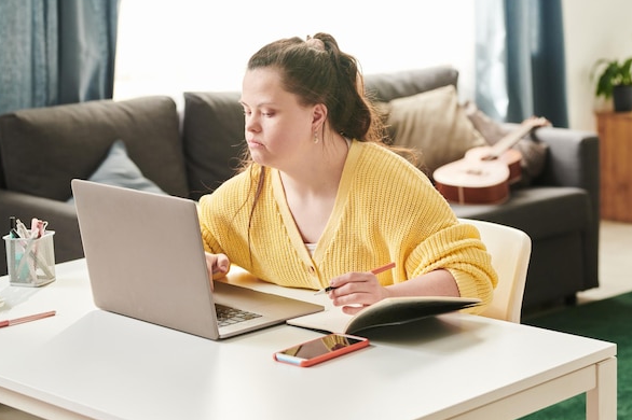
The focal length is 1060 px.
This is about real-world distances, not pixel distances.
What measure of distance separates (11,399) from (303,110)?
0.72 m

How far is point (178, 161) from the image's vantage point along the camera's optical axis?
366cm

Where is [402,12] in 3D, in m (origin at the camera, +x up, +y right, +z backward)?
(0.88, 0.38, -4.70)

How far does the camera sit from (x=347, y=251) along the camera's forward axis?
1936 mm

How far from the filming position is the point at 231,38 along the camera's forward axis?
164 inches

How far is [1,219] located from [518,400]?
2.18 metres

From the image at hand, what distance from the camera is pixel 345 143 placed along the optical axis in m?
1.98

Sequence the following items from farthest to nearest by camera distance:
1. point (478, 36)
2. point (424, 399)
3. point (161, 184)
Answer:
point (478, 36)
point (161, 184)
point (424, 399)

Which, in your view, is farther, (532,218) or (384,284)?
(532,218)

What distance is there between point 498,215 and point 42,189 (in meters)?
1.55

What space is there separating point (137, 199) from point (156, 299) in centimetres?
17

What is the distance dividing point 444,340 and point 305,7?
2982 millimetres

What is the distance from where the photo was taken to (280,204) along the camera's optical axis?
6.56 feet

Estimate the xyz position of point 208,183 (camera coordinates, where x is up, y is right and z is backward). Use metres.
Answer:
(0.09, -0.38, -3.72)

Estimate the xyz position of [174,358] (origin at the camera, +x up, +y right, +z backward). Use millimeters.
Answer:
(-218, -208, -1561)

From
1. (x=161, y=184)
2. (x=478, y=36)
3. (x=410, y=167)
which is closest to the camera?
(x=410, y=167)

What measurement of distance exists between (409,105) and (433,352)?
271 centimetres

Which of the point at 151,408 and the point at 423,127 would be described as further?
the point at 423,127

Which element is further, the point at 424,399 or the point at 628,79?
the point at 628,79

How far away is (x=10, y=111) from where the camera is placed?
11.7ft

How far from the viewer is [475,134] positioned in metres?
4.20

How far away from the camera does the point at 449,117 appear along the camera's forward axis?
164 inches

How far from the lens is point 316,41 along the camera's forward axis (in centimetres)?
200
